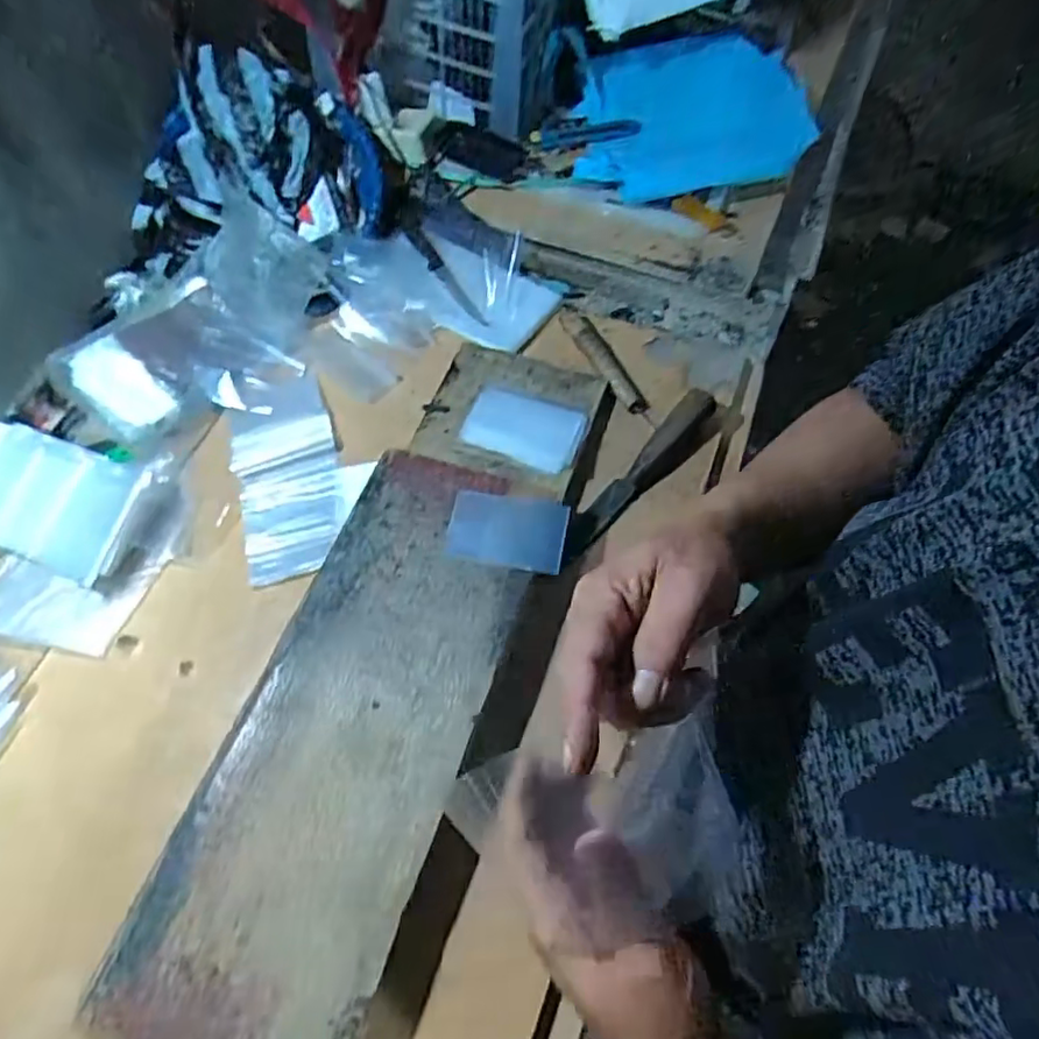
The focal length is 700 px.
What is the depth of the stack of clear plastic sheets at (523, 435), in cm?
68.7
